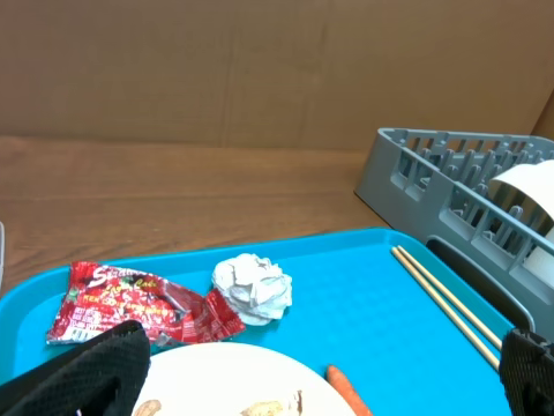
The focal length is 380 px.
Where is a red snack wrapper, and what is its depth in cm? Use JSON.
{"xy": [114, 295], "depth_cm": 27.9}
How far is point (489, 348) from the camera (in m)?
0.357
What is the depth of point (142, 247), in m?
0.368
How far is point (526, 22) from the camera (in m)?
0.768
